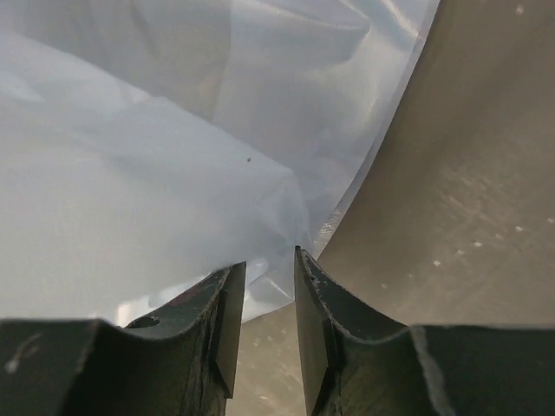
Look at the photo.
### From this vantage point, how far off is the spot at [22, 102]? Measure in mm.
Its depth is about 200mm.

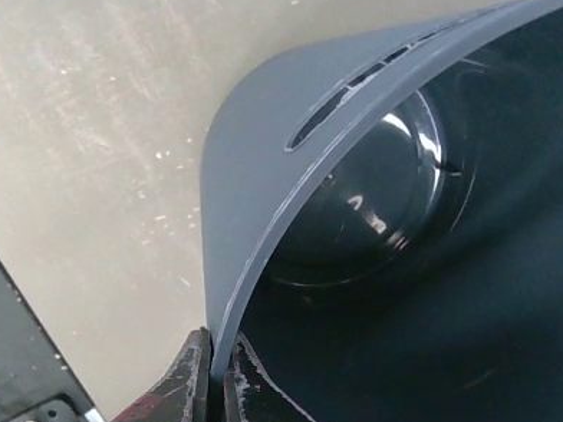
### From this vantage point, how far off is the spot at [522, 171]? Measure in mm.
Its depth is about 252mm.

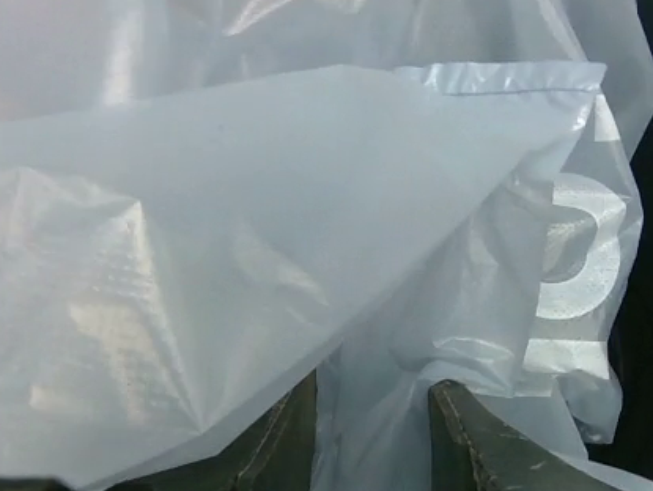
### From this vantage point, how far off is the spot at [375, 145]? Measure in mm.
Its depth is about 148mm.

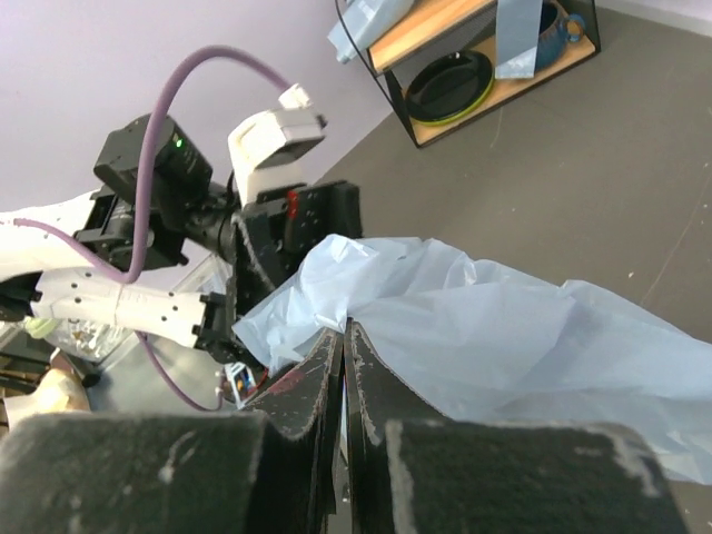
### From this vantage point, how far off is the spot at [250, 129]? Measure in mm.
Its depth is about 285mm.

